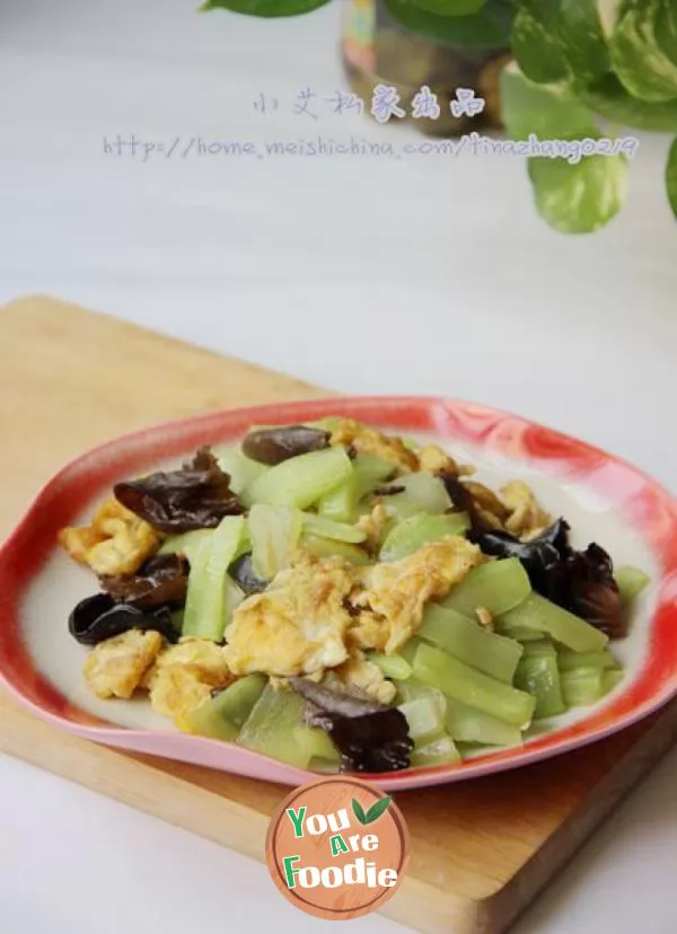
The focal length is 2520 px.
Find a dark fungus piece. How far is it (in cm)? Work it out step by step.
Location: (565, 574)
Edges: (490, 531), (625, 619)
Apparent span = √((625 - 490)² + (619 - 531)²) = 161 px
Physical span ≈ 5.7 cm
Depth = focal length · physical span / apparent span = 2520 · 5.7 / 161 = 89.2 cm
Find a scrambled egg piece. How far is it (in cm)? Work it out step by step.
Location: (409, 591)
Edges: (352, 642), (466, 539)
Apparent span = √((466 - 352)² + (642 - 539)²) = 154 px
Physical span ≈ 5.2 cm
Depth = focal length · physical span / apparent span = 2520 · 5.2 / 154 = 85.1 cm
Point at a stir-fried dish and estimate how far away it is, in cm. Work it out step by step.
Location: (344, 602)
Edges: (69, 553), (624, 629)
Apparent span = √((624 - 69)² + (629 - 553)²) = 560 px
Physical span ≈ 19.5 cm
Depth = focal length · physical span / apparent span = 2520 · 19.5 / 560 = 87.8 cm
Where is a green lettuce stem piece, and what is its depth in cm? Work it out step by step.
Location: (211, 581)
Edges: (198, 637), (227, 516)
Apparent span = √((227 - 198)² + (637 - 516)²) = 124 px
Physical span ≈ 4.4 cm
Depth = focal length · physical span / apparent span = 2520 · 4.4 / 124 = 89.4 cm
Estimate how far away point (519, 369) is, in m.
1.16
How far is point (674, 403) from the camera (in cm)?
112.6
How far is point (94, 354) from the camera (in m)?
1.13
